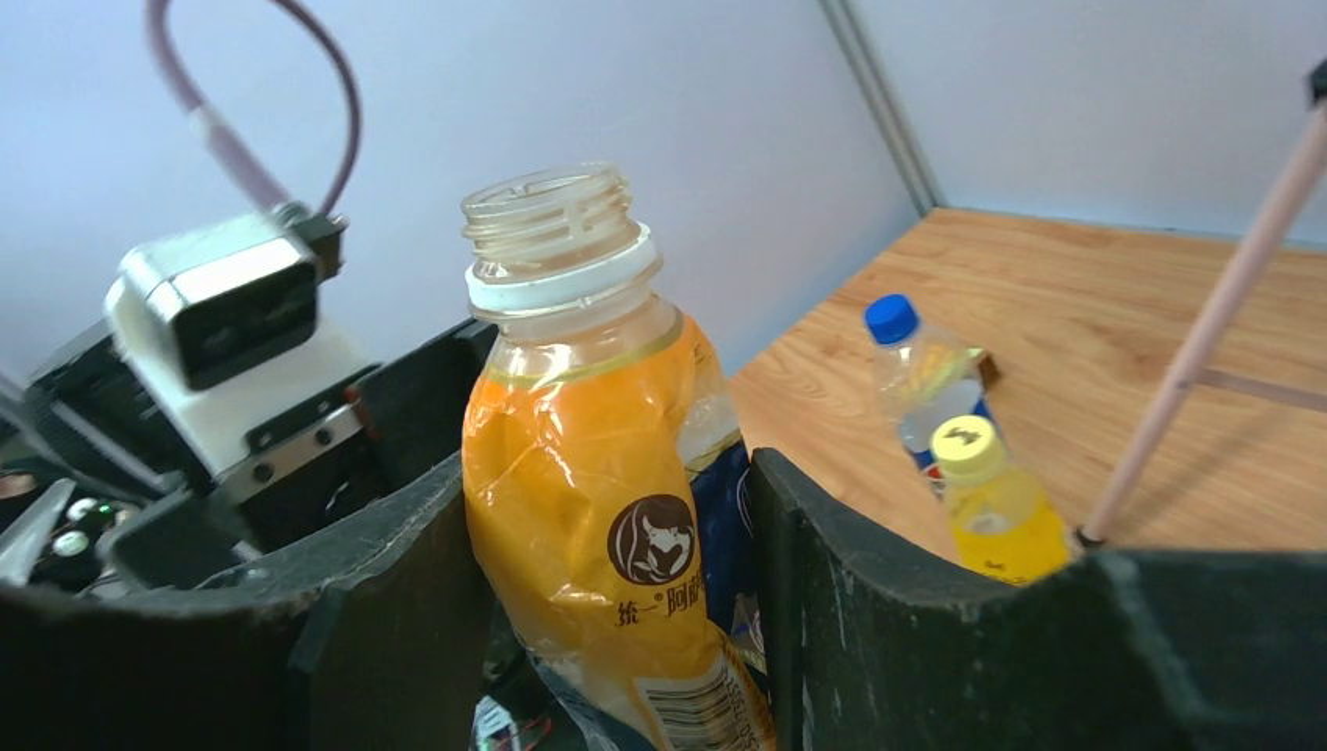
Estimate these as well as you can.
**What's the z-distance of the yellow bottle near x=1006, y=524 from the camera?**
32.2 centimeters

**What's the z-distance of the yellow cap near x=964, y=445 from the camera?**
31.5 centimeters

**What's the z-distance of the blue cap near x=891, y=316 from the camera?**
40.6 centimeters

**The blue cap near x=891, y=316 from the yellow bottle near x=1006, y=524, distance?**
13.9 centimeters

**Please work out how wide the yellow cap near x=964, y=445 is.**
2.9 centimeters

